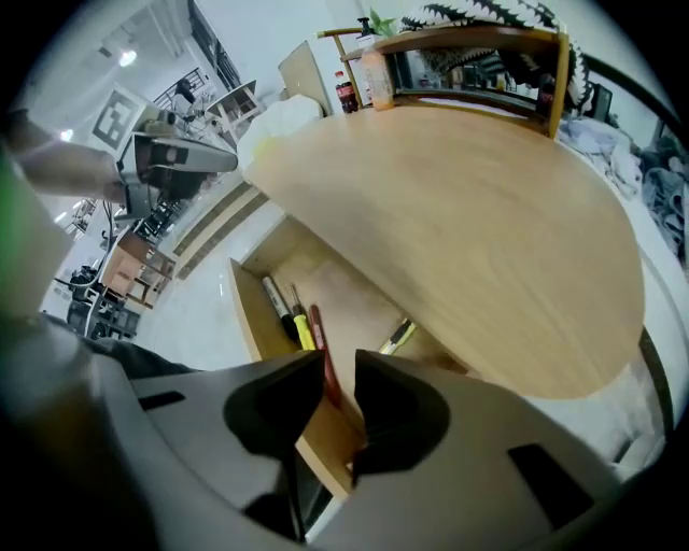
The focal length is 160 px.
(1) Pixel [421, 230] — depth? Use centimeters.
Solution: 12.4 cm
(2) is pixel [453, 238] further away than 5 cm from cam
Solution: Yes
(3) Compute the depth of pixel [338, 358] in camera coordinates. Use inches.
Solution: 8.2 in
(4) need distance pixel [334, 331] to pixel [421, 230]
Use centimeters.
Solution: 17.5 cm
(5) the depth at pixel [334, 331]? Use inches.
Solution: 8.9 in
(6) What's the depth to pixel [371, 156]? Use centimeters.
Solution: 21.5 cm
